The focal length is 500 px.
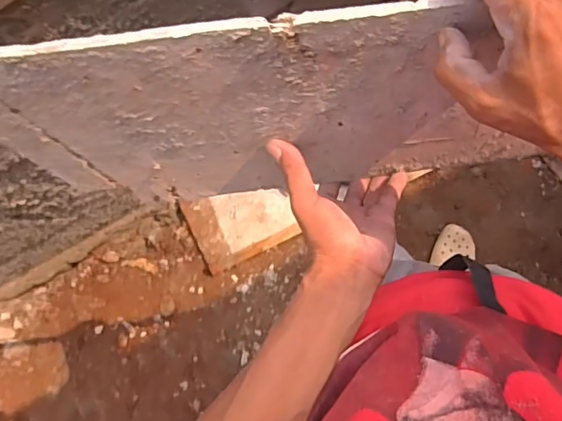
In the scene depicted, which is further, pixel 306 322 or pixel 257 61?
pixel 306 322

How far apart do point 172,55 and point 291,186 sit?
0.471 feet

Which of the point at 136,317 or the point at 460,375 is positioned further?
the point at 136,317

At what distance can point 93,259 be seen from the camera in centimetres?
156.4

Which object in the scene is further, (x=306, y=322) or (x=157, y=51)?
(x=306, y=322)

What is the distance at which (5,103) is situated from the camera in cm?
37.5

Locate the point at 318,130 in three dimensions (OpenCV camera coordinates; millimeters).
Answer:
(34, -68, 425)

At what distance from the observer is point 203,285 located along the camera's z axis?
57.45 inches

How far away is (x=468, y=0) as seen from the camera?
0.283 m

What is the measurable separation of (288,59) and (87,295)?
139.1cm

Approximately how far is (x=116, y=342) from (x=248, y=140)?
4.122ft

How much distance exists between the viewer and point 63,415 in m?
1.553

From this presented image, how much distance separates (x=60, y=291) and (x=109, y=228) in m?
0.242

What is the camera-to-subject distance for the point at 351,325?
1.325ft

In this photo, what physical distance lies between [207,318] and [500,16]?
1.296m

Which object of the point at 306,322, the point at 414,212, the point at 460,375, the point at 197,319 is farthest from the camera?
the point at 197,319

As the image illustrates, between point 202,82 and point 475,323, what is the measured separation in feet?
0.846

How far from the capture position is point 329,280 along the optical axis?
40.3 cm

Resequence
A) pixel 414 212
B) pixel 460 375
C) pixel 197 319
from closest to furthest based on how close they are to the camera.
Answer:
pixel 460 375
pixel 414 212
pixel 197 319

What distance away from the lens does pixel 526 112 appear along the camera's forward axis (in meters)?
0.259

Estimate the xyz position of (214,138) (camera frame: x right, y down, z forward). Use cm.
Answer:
(-5.0, -5.9, 42.8)

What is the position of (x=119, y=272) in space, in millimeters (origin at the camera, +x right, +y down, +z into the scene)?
(-434, 173, 1565)

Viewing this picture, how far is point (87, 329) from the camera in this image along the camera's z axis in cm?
156.6
